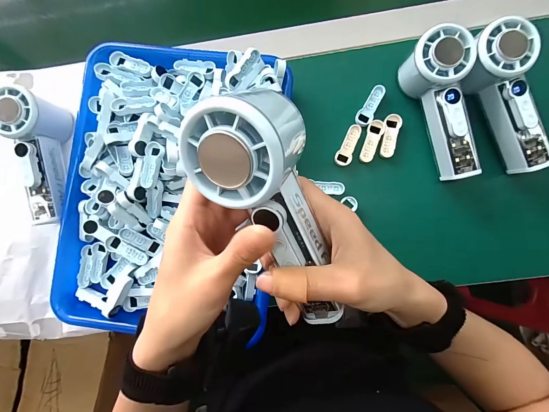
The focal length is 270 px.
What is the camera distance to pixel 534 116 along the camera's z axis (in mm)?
272

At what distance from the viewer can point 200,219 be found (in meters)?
0.177

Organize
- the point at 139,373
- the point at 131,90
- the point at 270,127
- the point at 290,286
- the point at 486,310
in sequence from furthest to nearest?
the point at 486,310 → the point at 131,90 → the point at 139,373 → the point at 290,286 → the point at 270,127

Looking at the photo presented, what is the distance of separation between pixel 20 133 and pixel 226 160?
0.312m

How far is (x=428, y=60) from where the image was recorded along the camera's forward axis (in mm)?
273

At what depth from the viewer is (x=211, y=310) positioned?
0.539 feet

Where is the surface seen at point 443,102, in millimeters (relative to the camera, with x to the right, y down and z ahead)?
(174, -106, 282)

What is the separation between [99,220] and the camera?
32.5 centimetres

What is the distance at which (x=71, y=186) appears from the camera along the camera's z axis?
320 mm

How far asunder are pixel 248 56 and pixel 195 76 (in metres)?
0.066

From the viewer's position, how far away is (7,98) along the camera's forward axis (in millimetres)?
296

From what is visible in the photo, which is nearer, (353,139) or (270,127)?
(270,127)

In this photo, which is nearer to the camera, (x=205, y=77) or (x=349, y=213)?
(x=349, y=213)

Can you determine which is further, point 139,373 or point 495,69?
point 495,69

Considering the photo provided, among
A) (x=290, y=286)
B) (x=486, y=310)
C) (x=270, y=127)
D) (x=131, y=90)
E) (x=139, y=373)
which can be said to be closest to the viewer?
(x=270, y=127)

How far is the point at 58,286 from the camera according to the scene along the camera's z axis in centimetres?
31.7

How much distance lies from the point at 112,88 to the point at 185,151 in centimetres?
24.9

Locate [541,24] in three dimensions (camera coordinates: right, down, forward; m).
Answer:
(0.448, -0.305, 0.460)

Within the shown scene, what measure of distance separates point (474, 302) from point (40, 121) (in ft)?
3.317

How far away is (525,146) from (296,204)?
0.283 meters

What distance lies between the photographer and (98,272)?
0.329m

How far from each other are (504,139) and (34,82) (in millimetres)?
579

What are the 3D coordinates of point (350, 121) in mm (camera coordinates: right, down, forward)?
(92, -102, 331)
